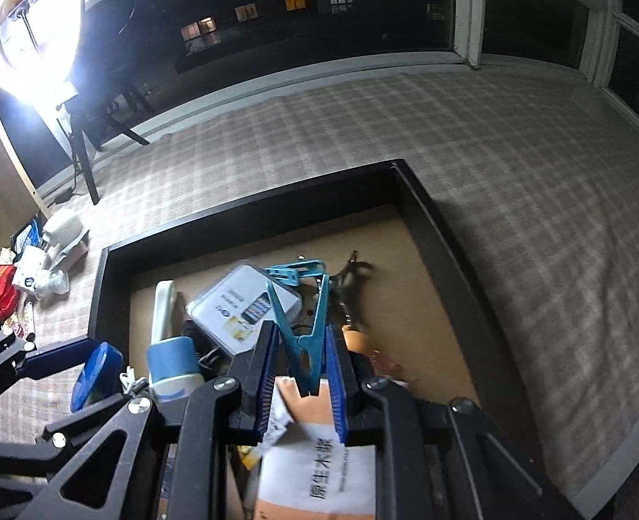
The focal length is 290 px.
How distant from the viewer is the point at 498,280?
223mm

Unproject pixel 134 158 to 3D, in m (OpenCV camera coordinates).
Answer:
(-0.330, -0.184, 0.412)

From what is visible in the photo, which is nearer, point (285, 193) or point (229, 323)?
point (229, 323)

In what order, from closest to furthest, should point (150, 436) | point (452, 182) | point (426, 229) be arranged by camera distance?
point (150, 436)
point (426, 229)
point (452, 182)

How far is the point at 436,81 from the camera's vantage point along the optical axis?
1.411ft

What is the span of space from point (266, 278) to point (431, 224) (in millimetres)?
135

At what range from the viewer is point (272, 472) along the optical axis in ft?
0.417

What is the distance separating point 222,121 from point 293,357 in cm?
43.8

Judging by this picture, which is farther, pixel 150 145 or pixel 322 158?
pixel 150 145

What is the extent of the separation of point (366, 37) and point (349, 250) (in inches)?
18.71

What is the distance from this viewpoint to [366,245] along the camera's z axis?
25.7 centimetres

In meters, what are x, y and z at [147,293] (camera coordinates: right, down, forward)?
(-0.178, 0.035, 0.255)

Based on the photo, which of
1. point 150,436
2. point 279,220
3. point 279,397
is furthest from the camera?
point 279,220

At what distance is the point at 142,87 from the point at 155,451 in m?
0.582

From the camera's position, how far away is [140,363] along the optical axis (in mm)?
215

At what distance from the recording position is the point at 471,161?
30.6 centimetres

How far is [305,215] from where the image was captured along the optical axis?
26.5cm

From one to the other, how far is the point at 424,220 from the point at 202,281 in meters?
0.207

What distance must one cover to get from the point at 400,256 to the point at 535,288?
14.1cm

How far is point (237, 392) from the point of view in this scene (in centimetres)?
7.4

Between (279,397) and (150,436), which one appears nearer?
(150,436)

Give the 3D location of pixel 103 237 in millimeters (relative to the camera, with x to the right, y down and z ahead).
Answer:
(-300, -30, 314)

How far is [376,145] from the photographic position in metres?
0.335
